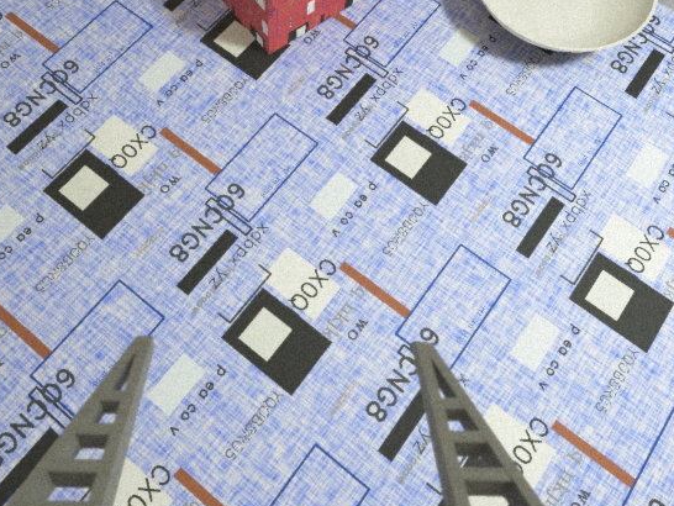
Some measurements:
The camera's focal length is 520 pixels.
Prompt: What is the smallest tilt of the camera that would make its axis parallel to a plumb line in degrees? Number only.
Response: 19

